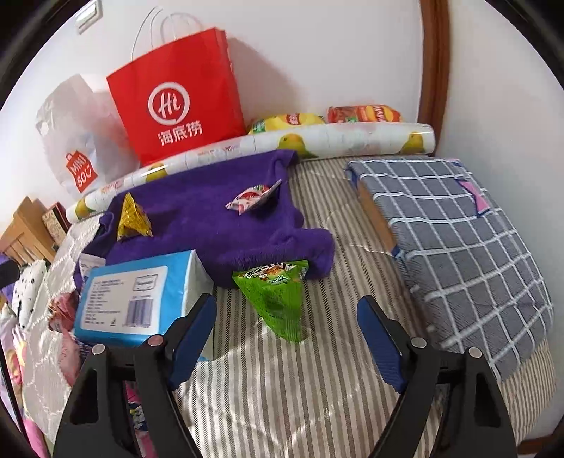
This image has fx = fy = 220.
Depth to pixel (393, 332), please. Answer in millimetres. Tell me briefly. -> The camera sees pixel (393, 332) at a depth of 74 mm.
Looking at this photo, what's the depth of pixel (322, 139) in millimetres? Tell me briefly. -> The range from the camera to pixel (322, 139) is 332 mm.
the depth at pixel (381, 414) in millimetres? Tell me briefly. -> Along the camera's viewing axis, pixel (381, 414) is 119 mm out.
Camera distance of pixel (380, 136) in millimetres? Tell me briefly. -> The picture puts pixel (380, 136) at a depth of 333 mm.
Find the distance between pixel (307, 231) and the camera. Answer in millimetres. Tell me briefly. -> Looking through the camera, pixel (307, 231) is about 204 mm away.
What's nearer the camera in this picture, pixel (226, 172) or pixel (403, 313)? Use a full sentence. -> The nearer to the camera, of pixel (226, 172) and pixel (403, 313), is pixel (403, 313).
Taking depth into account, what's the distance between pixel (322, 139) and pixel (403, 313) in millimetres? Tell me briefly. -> The 3D distance between pixel (322, 139) and pixel (403, 313) comes to 287 mm.
